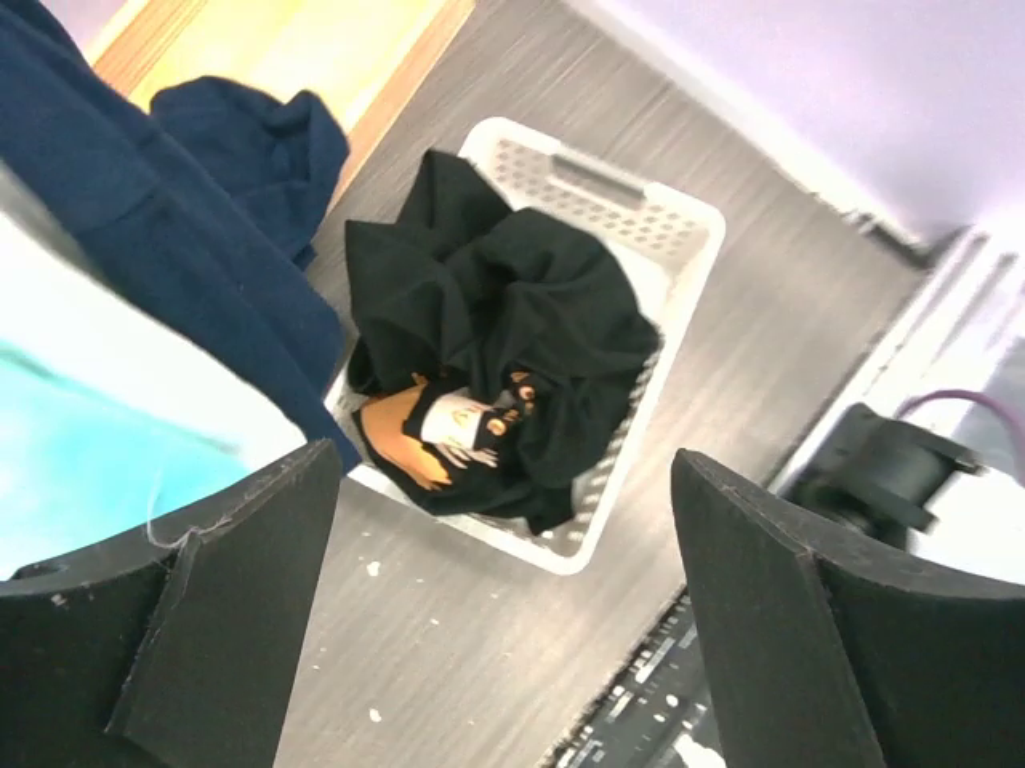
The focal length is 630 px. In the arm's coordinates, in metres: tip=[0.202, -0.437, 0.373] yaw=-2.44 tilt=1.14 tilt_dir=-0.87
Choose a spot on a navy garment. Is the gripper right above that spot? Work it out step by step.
Navy garment: pixel (197, 255)
Where the gripper would land: (499, 519)
Gap right in the picture ≈ -0.099 m
Gap up in the picture ≈ 0.069 m
Picture right, in the arm's axes = (cos(yaw), sin(yaw)) = (cos(-2.44), sin(-2.44)) = (-0.764, -0.645)
Picture up, in the arm's axes = (-sin(yaw), cos(yaw)) = (0.645, -0.764)
Move = gap right · picture right + gap up · picture up = -0.099 · (-0.764, -0.645) + 0.069 · (0.645, -0.764) = (0.120, 0.011) m
Target = tip + move = (0.202, -0.437) + (0.120, 0.011) = (0.322, -0.426) m
Distance to move = √(0.120² + 0.011²) = 0.121 m
Lined up (within 0.02 m)? 0.121 ≥ 0.02, so no
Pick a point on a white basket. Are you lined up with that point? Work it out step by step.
White basket: pixel (663, 232)
Where the gripper would land: (499, 519)
Gap right in the picture ≈ 0.132 m
Gap up in the picture ≈ 0.234 m
Picture right, in the arm's axes = (cos(yaw), sin(yaw)) = (cos(-2.44), sin(-2.44)) = (-0.764, -0.645)
Picture up, in the arm's axes = (-sin(yaw), cos(yaw)) = (0.645, -0.764)
Move = gap right · picture right + gap up · picture up = 0.132 · (-0.764, -0.645) + 0.234 · (0.645, -0.764) = (0.050, -0.264) m
Target = tip + move = (0.202, -0.437) + (0.050, -0.264) = (0.252, -0.701) m
Distance to move = √(0.050² + (-0.264)²) = 0.269 m
Lined up (within 0.02 m)? 0.269 ≥ 0.02, so no
